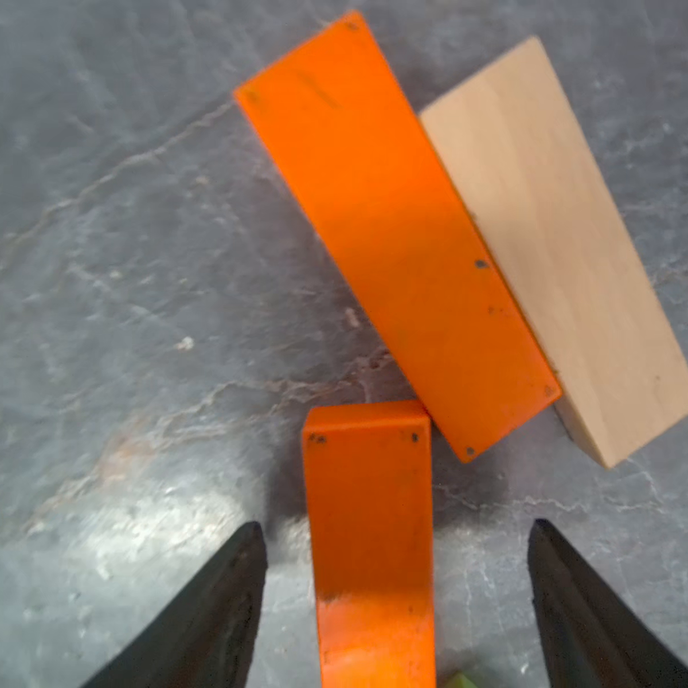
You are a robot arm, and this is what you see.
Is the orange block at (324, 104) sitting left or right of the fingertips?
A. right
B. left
B.
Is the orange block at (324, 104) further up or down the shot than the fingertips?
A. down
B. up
B.
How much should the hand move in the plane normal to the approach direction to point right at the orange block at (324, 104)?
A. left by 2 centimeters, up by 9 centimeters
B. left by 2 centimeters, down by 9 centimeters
A.
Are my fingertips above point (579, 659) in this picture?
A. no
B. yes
B.
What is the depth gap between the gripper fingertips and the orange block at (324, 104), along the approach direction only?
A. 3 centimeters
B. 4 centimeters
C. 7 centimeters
A.
